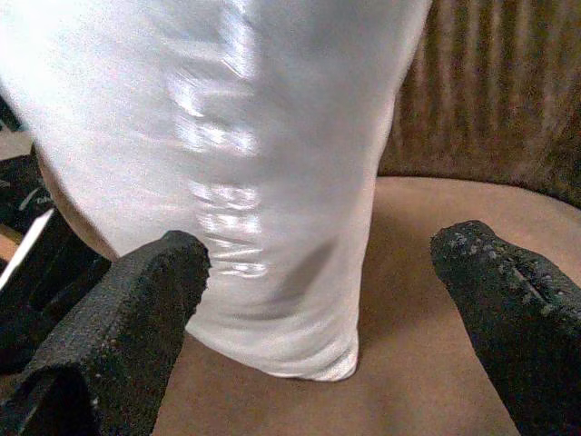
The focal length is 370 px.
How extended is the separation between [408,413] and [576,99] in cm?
38.0

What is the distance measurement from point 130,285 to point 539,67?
1.606 ft

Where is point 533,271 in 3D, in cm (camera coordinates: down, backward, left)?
(1.2, -7.2, -4.9)

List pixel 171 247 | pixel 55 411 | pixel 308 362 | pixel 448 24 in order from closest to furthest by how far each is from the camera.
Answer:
1. pixel 55 411
2. pixel 171 247
3. pixel 308 362
4. pixel 448 24

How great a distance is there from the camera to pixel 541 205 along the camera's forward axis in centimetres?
44.6

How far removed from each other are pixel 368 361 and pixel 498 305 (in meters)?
0.28

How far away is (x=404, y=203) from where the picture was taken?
1.550 ft

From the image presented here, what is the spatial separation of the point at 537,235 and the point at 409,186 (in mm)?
159

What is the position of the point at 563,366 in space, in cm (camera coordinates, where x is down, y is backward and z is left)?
(2.6, -6.1, -4.6)

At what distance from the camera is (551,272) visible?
7.1 centimetres

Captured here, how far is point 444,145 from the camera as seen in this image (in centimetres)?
49.2

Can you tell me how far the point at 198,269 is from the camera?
99 mm

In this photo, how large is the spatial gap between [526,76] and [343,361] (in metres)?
0.38

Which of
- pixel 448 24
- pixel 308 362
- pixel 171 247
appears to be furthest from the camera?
pixel 448 24

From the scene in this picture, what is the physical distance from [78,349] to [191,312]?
37mm

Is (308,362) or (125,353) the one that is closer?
(125,353)

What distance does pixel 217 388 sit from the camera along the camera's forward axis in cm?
34.6

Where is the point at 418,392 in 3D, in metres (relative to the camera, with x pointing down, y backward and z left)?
(0.151, -0.305, -0.109)

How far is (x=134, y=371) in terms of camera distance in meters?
0.07

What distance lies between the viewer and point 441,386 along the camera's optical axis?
1.001 ft

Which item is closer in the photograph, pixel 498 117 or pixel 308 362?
pixel 308 362

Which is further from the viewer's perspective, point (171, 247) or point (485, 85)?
point (485, 85)

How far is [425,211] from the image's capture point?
45.7cm
